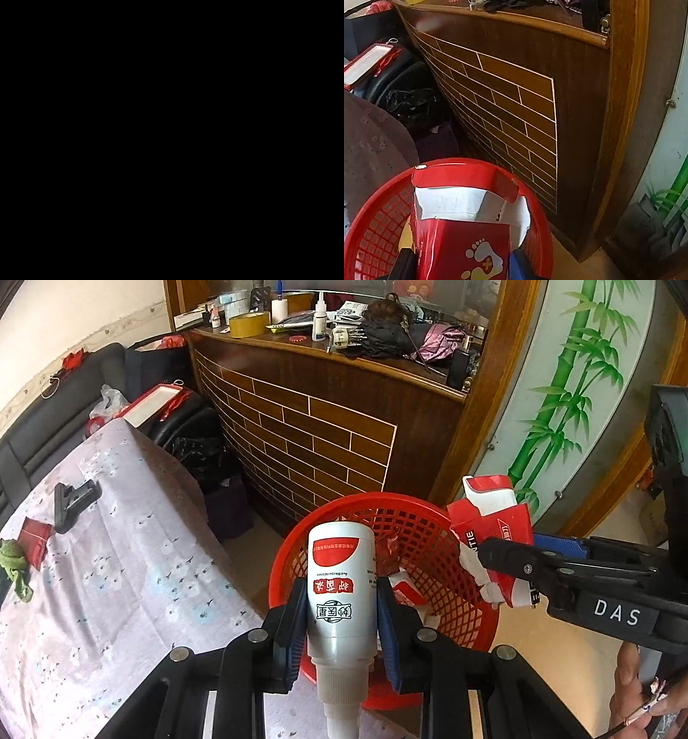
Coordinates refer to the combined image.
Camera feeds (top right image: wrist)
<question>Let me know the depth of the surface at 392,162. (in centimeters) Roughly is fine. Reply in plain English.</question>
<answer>Measured from the camera, the surface at 392,162 is 70 cm away.</answer>
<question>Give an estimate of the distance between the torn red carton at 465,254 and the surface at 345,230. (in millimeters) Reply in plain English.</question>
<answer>The direct distance between the torn red carton at 465,254 and the surface at 345,230 works out to 274 mm.</answer>
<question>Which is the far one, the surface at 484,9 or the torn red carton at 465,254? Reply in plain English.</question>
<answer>Looking at the surface at 484,9 and the torn red carton at 465,254, the one further back is the surface at 484,9.</answer>
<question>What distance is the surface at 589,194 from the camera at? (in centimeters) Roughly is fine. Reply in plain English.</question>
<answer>Looking through the camera, the surface at 589,194 is about 55 cm away.</answer>
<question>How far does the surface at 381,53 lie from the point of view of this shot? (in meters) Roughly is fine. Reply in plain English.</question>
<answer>Along the camera's viewing axis, the surface at 381,53 is 1.03 m out.</answer>
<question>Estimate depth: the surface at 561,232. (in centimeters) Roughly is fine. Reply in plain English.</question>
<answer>The camera sees the surface at 561,232 at a depth of 84 cm.</answer>
